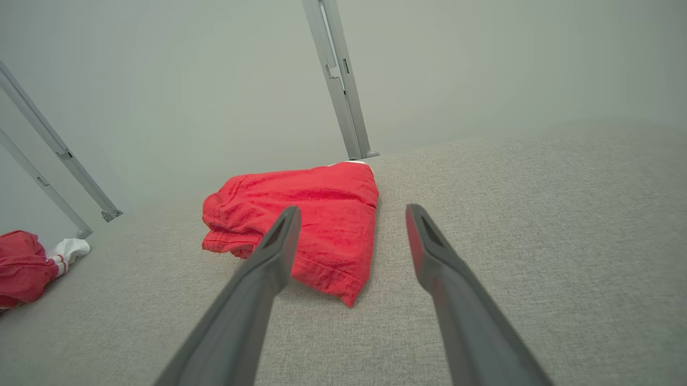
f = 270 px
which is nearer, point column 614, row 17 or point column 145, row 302 point column 145, row 302
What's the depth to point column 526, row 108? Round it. 68 centimeters
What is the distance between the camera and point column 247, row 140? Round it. 83 centimeters
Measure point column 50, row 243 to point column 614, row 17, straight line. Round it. 169 centimeters
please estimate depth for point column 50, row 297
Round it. 37 centimeters
